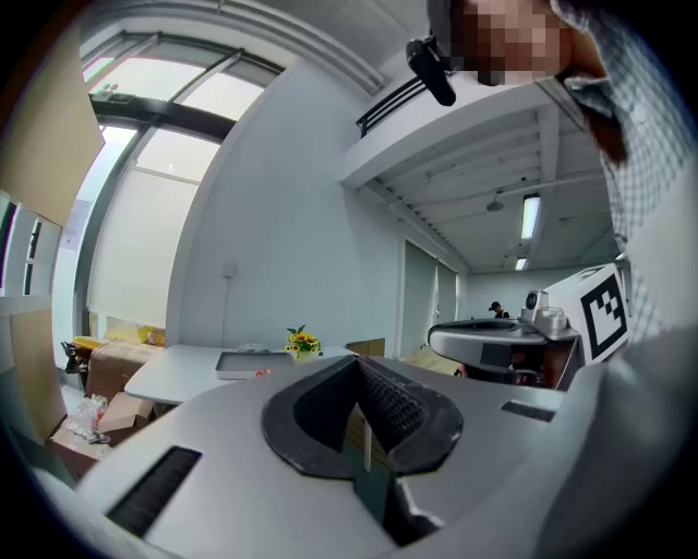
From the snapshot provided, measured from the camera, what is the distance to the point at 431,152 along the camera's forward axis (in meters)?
1.355

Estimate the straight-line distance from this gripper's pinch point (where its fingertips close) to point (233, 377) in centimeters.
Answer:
72.4

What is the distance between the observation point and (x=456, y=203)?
205.3 centimetres

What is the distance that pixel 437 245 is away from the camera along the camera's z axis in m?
3.066

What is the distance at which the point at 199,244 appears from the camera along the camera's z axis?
2.734 ft

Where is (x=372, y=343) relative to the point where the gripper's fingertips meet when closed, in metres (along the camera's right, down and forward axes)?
(0.233, 0.682, 1.657)

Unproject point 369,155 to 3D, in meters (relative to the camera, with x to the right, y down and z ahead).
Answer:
(0.174, -1.174, 1.360)

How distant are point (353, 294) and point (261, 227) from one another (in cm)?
104.5

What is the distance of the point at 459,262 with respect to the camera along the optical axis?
4.137 metres

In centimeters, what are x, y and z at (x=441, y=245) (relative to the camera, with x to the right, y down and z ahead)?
(185.1, -67.7, 310.5)

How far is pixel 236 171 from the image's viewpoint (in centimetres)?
97.2

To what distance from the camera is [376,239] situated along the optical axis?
1.957 m

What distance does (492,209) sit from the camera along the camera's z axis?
1474mm

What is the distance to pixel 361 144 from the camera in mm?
1473

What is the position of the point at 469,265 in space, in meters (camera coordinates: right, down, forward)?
(3.696, -0.380, 4.490)

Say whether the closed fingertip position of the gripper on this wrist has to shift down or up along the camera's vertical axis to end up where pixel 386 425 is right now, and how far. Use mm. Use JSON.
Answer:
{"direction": "down", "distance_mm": 25}

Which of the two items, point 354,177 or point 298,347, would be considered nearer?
point 298,347

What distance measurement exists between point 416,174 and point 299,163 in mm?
1323

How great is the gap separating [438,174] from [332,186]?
1255mm

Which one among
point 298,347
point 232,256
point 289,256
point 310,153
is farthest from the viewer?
point 310,153

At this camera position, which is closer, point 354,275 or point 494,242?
point 354,275

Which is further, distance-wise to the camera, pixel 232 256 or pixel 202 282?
pixel 232 256

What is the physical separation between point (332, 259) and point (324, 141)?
1.354 m

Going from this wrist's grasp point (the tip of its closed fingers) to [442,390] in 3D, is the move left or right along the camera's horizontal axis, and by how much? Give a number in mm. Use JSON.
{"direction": "right", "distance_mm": 31}

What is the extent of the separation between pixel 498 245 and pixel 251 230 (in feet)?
14.317

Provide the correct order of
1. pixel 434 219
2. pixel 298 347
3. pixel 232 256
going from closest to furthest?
pixel 298 347 → pixel 232 256 → pixel 434 219

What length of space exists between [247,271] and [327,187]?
43.47 inches
